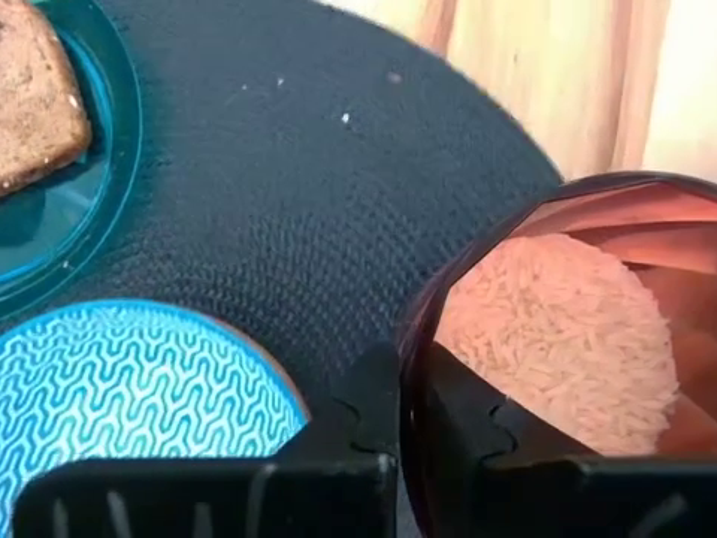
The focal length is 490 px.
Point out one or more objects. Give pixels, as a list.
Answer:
- copper cup (592, 329)

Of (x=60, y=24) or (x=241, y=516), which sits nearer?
(x=241, y=516)

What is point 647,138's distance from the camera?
208mm

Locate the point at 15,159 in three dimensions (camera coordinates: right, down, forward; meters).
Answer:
(-0.136, -0.044, 0.192)

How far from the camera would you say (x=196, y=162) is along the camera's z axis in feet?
0.667

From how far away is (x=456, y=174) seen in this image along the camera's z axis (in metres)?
0.204

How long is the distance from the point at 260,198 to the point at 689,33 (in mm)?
203

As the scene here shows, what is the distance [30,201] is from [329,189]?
12.2 cm

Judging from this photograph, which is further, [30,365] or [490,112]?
[490,112]

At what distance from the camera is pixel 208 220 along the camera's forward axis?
7.93 inches

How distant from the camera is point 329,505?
0.036 m

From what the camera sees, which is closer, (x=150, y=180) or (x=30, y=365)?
(x=30, y=365)

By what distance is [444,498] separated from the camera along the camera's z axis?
0.263ft

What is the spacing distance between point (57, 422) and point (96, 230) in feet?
0.276

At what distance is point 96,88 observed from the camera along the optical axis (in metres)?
0.201

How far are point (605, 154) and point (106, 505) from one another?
223 mm

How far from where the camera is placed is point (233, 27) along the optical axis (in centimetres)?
20.8

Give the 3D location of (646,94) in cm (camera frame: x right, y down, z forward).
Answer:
(12.6, -7.6, 20.9)
